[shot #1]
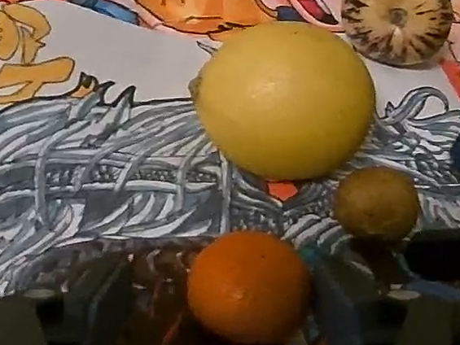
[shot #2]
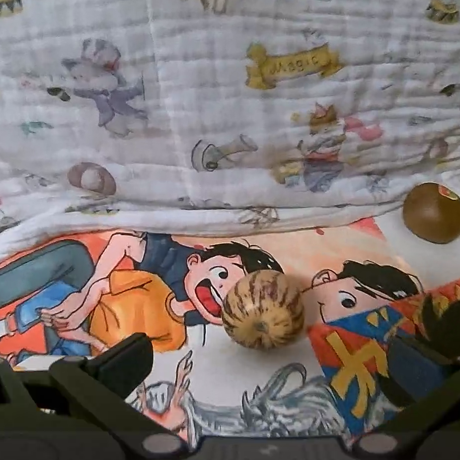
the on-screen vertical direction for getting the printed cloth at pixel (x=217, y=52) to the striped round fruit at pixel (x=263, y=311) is down
